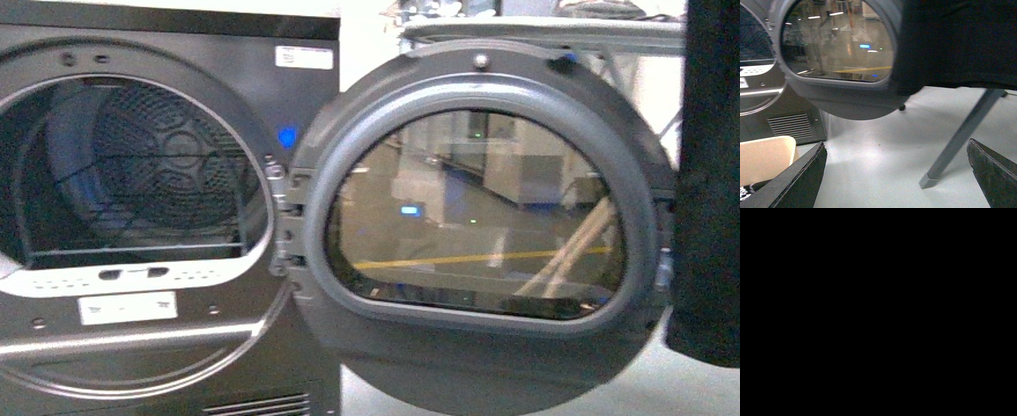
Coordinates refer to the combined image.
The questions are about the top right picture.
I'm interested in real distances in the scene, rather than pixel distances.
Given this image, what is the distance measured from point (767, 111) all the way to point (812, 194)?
779 mm

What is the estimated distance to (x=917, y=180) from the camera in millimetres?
696

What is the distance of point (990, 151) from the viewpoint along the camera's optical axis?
0.085 metres

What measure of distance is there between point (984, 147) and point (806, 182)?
0.089 meters

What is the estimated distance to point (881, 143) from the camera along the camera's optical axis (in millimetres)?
858

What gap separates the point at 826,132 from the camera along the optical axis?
90.1 cm

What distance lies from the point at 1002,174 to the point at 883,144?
79.8 cm

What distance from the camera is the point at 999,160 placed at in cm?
7.8

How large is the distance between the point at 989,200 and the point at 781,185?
0.094 m

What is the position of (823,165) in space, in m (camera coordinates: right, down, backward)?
(-0.030, 0.033, -0.094)

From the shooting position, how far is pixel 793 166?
0.250 ft

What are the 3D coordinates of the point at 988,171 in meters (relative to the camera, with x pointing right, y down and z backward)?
(0.053, 0.031, -0.082)

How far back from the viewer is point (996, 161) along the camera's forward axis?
0.255 feet

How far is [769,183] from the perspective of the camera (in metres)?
0.066

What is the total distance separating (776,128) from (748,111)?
12.6cm

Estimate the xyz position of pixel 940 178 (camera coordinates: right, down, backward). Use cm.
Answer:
(24.7, 29.2, -68.9)

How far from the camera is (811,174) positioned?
0.081 metres
